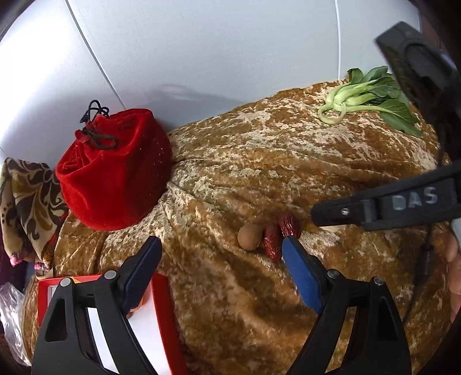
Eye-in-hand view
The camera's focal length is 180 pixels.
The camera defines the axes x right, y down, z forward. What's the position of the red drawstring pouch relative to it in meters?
(-0.102, -0.015, 0.150)
